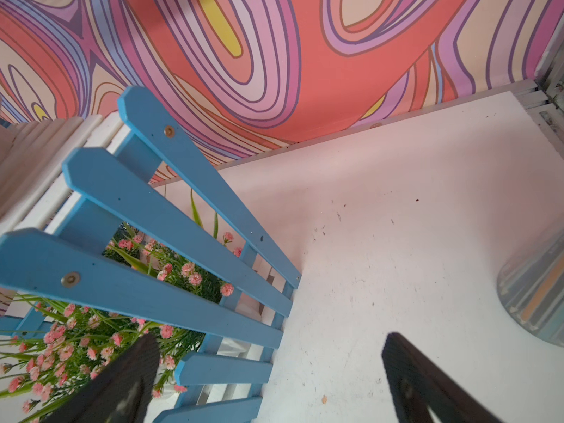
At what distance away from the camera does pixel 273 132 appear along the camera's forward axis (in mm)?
500

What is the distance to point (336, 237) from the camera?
361 mm

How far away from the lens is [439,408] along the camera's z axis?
67 millimetres

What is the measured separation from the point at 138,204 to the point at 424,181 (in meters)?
0.37

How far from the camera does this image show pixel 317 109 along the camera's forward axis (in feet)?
1.49

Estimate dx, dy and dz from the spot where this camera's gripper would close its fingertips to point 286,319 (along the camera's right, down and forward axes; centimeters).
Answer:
(0.8, 8.9, 23.3)

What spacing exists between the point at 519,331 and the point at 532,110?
0.30 metres

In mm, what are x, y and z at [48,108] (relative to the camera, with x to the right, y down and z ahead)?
(-488, -201, 474)

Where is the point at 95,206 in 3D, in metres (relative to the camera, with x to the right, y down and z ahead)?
(-0.091, -0.002, 0.111)

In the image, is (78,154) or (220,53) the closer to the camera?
(78,154)

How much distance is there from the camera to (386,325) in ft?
0.94

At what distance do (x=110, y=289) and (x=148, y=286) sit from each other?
0.02 meters

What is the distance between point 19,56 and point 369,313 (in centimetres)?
68.8

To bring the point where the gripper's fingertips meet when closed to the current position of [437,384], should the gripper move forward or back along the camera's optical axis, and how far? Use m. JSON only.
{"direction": "back", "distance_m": 0.027}

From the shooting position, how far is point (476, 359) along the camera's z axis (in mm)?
247

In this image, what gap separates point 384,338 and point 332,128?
359 millimetres

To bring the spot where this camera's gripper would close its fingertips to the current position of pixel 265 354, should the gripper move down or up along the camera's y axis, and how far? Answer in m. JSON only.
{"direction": "down", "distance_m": 0.119}

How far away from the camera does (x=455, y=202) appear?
32.7 cm

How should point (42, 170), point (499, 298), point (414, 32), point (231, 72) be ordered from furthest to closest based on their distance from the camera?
point (231, 72), point (414, 32), point (499, 298), point (42, 170)

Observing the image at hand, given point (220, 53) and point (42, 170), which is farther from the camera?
point (220, 53)

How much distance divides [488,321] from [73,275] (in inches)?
14.02

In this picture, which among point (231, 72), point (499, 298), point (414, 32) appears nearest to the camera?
point (499, 298)

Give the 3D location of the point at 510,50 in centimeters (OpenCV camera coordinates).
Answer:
(34.4, -22.7, 37.1)

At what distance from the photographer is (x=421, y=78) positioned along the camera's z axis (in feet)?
1.33

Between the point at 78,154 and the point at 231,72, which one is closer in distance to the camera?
the point at 78,154

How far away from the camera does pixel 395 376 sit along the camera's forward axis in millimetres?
89

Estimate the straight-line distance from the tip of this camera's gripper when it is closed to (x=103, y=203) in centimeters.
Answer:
9.9
